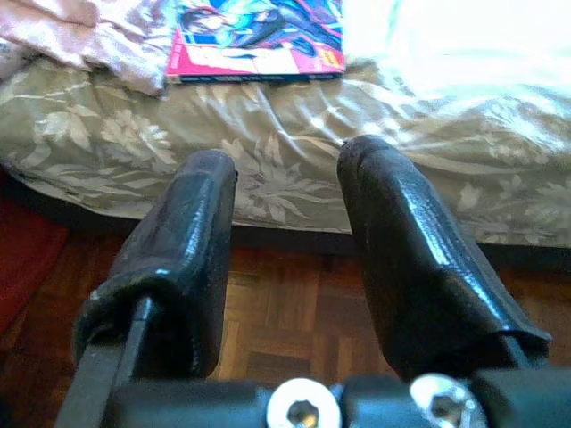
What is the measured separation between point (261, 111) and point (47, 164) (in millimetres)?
324

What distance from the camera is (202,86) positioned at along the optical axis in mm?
426

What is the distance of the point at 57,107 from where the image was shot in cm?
44.9

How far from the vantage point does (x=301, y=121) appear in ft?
1.35

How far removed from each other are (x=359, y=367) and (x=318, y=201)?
0.37m

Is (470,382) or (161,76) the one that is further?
(161,76)

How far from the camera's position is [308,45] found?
422 mm

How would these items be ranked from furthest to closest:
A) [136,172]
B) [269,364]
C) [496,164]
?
[269,364]
[136,172]
[496,164]

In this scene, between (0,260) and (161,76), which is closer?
(161,76)

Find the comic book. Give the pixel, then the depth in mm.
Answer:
(258, 40), 434 mm

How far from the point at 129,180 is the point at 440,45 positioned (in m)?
0.45

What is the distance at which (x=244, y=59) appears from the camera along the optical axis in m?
0.42

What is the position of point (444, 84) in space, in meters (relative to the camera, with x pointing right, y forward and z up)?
(0.183, 0.403, 0.144)

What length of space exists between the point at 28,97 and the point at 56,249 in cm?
46.5

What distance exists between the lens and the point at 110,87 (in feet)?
1.43

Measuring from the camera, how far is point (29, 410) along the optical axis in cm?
72.0

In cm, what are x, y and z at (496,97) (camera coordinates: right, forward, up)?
(23.6, 39.3, 12.6)

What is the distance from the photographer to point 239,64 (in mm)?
420
